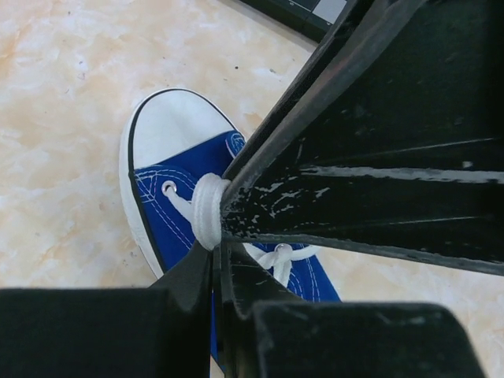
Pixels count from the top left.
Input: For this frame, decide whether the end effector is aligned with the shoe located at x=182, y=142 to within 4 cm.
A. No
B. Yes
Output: B.
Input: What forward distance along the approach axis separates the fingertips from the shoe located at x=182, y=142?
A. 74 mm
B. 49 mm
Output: A.
